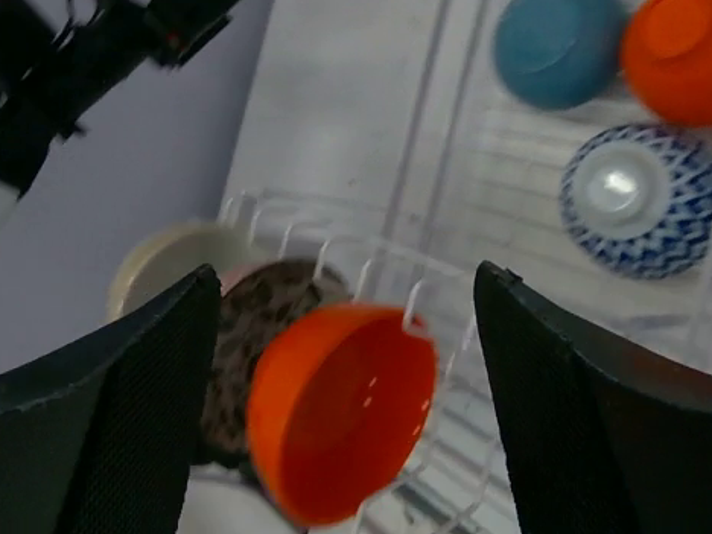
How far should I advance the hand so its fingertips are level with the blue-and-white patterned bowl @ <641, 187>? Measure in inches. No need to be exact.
~7 in
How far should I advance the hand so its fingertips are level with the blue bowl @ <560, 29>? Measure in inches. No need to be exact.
~12 in
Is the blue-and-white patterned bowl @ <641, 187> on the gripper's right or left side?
right
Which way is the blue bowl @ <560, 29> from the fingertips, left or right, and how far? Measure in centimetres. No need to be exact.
16 cm right
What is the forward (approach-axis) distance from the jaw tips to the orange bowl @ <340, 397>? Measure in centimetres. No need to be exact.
~3 cm
